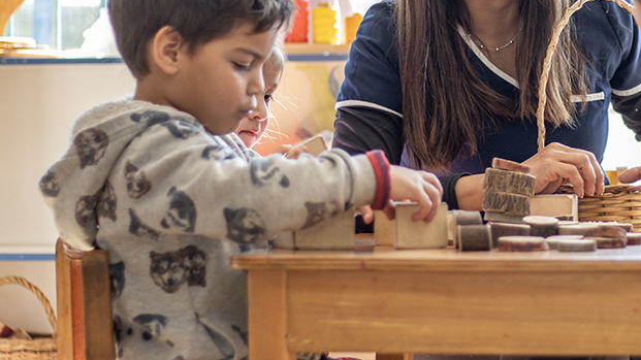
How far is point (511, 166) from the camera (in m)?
2.305
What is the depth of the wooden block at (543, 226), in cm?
223.1
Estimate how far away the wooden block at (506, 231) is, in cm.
220.5
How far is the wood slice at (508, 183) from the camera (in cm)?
226.9
